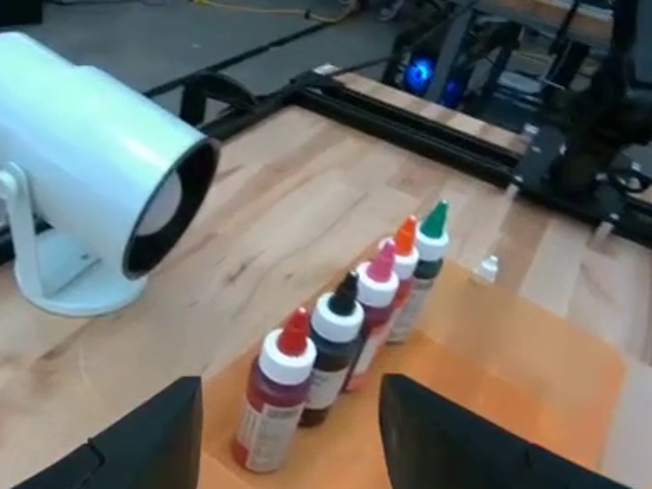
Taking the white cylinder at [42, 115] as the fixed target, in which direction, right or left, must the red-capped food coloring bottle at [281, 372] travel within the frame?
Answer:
Left
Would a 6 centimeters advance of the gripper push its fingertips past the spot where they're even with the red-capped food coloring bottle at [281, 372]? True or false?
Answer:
False
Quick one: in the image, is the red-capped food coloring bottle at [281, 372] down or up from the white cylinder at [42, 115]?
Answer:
Down
